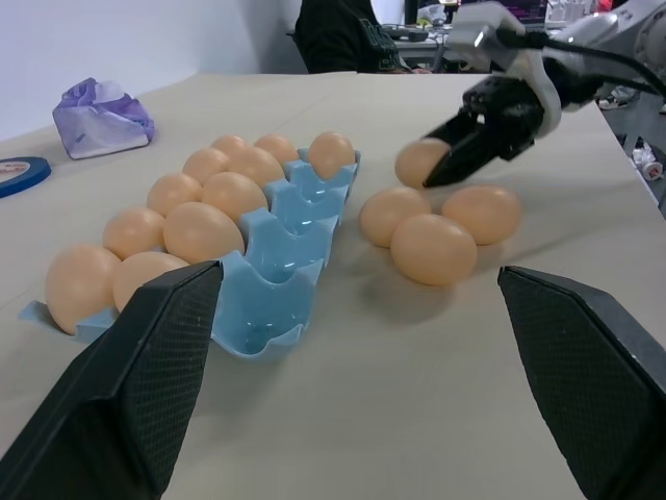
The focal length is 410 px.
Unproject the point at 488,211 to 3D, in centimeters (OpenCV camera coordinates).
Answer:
(9.4, -2.3, 24.4)

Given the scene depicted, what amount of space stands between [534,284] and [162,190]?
239 millimetres

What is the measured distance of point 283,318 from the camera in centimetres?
19.5

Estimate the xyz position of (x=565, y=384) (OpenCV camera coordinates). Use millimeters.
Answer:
(43, 25, 75)

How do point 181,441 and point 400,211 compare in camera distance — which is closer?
point 181,441

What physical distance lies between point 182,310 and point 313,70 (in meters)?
1.042

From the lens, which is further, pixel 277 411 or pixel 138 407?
pixel 277 411

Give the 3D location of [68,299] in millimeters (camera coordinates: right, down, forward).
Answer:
(-126, 23, 195)

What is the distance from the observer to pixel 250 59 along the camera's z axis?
1032 millimetres

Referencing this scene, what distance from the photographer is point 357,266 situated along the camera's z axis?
0.847 ft

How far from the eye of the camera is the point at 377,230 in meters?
0.262

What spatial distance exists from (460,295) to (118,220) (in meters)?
0.195

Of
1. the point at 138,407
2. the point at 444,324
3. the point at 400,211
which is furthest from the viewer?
the point at 400,211

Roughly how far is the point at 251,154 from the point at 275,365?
176mm

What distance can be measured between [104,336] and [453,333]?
168 mm

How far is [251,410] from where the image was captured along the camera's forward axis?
16.8cm

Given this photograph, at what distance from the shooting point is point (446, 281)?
227mm

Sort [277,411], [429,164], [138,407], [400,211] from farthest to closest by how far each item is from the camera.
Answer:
[429,164]
[400,211]
[277,411]
[138,407]

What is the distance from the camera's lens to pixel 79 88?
0.466 m

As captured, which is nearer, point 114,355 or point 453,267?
point 114,355

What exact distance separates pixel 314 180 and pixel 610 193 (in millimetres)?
236

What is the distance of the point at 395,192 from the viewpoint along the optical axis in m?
0.266

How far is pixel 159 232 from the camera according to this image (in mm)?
224
